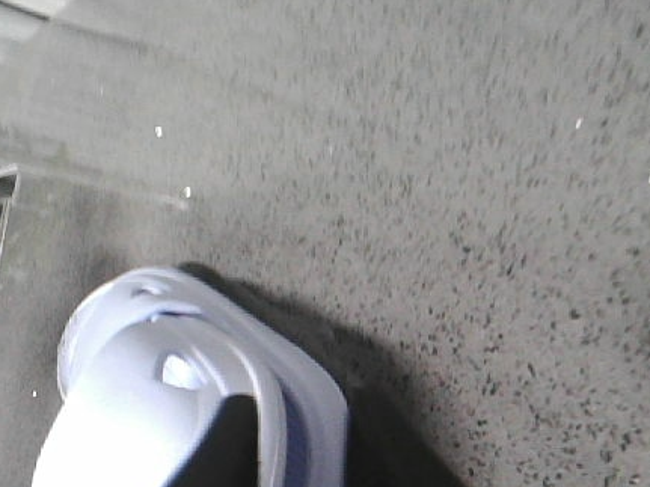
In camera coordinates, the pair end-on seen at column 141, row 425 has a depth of 24.0 centimeters.
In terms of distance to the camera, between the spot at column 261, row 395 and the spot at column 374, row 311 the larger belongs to the spot at column 374, row 311.
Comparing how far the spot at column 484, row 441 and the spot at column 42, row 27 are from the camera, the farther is the spot at column 42, row 27.
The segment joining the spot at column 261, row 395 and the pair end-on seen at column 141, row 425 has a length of 4.0 centimeters.
